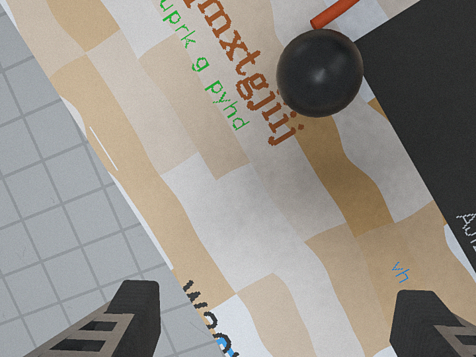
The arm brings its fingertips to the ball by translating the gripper 20 mm to the right, 64 mm up and 59 mm forward.
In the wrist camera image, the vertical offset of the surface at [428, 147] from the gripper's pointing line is 29 mm up.
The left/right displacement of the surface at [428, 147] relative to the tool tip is 80 mm to the right.
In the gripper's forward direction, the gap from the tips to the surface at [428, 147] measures 88 mm.
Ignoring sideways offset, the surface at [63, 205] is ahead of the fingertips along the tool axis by 94 mm.
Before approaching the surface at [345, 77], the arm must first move 30 mm to the right and 63 mm up.
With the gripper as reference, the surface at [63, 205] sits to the left.
